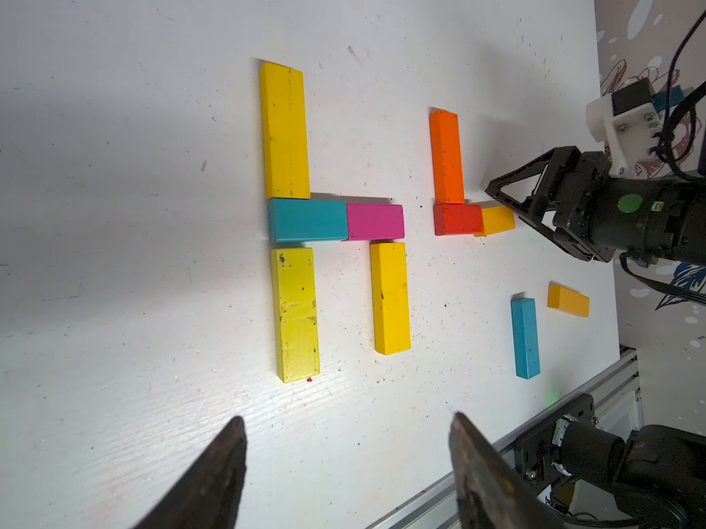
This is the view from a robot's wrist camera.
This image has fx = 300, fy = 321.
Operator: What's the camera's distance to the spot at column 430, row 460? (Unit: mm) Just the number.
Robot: 296
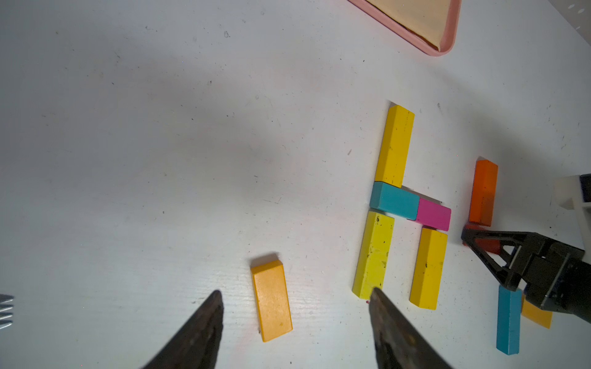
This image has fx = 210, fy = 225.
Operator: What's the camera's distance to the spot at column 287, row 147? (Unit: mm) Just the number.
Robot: 211
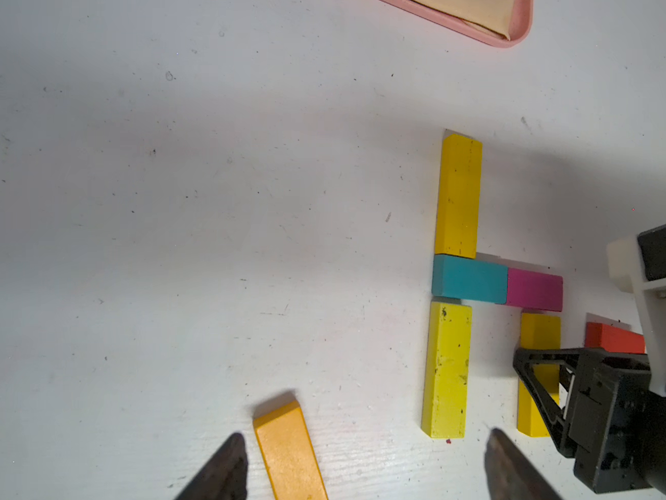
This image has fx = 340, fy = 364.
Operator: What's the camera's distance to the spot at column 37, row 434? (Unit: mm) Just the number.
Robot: 194
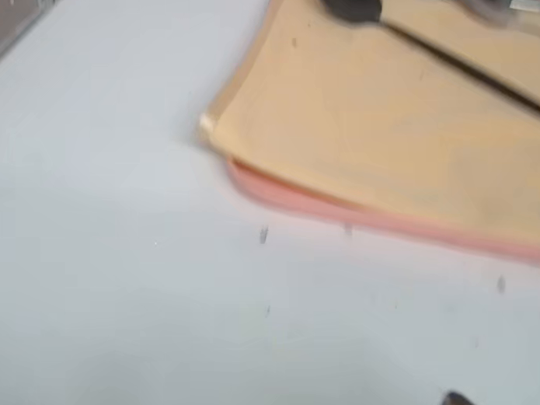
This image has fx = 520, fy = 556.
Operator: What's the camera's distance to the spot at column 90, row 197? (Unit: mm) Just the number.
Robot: 252
